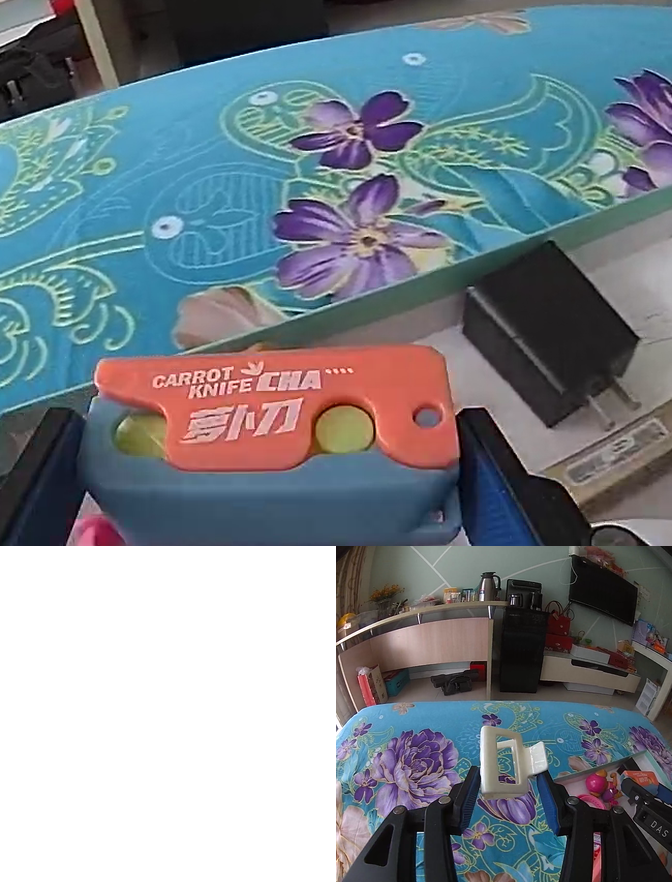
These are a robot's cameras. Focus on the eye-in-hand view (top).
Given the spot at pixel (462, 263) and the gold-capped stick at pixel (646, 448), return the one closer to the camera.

The gold-capped stick at pixel (646, 448), it seems.

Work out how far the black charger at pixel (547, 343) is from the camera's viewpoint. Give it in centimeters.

About 19.7 centimeters.

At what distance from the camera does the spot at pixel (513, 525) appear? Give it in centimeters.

It's about 8.5 centimeters away.

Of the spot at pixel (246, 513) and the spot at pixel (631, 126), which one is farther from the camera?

It would be the spot at pixel (631, 126).

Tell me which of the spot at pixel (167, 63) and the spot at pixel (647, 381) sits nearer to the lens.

Should be the spot at pixel (647, 381).

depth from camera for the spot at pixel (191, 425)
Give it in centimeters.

The depth is 10.7 centimeters.

